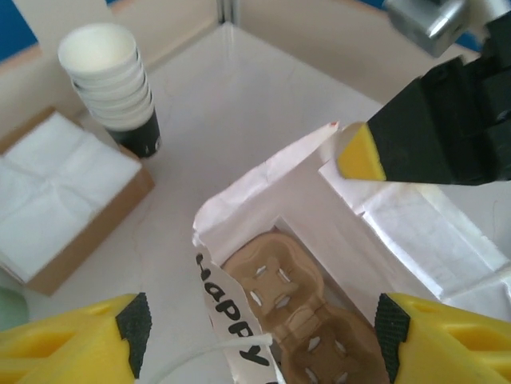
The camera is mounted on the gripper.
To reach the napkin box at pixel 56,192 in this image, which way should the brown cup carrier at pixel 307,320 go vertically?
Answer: up
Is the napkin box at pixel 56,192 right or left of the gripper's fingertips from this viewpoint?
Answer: left
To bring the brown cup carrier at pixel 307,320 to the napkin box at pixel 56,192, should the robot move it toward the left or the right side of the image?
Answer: left
